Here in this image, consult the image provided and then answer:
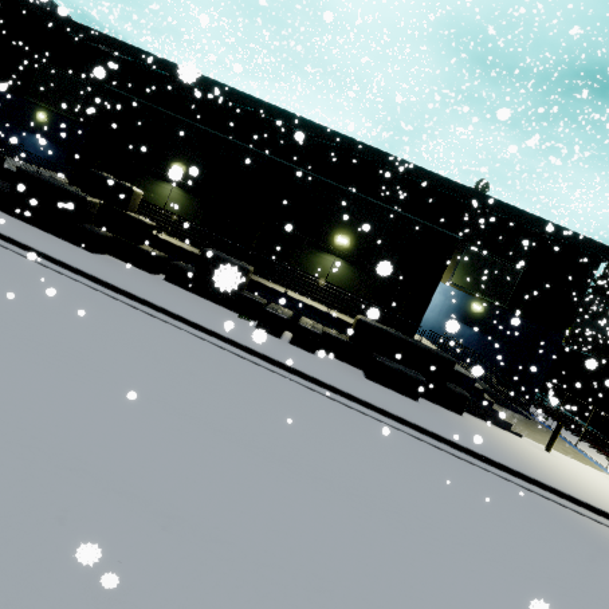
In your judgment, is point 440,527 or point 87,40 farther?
point 87,40

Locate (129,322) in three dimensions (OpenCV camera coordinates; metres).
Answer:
(-4.54, 0.44, 11.01)

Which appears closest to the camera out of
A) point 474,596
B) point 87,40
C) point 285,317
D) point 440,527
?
point 474,596

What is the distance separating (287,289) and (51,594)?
51.6ft

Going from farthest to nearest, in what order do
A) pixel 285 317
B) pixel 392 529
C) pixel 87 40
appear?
pixel 87 40 > pixel 285 317 > pixel 392 529

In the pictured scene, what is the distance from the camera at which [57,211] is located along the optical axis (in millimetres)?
15499

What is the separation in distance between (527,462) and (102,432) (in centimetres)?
1317

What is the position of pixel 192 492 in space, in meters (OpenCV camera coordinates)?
(-1.48, 2.45, 5.76)

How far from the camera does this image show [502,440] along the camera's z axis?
15.5m

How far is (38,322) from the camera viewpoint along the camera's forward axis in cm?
859

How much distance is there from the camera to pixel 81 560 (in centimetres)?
299

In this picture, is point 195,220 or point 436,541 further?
point 195,220

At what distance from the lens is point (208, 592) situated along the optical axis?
4421 millimetres

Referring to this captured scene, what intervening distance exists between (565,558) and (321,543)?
20.1 ft

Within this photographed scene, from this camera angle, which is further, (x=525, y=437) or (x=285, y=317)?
(x=525, y=437)

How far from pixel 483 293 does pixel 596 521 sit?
1635 cm

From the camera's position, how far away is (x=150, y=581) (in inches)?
167

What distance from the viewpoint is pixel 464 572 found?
22.7 feet

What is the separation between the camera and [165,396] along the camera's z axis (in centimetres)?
801

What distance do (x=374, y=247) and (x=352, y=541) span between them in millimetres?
13869

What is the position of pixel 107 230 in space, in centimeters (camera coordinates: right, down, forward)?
(-773, -296, 1647)

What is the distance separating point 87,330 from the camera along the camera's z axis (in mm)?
9306

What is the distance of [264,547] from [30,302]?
753cm
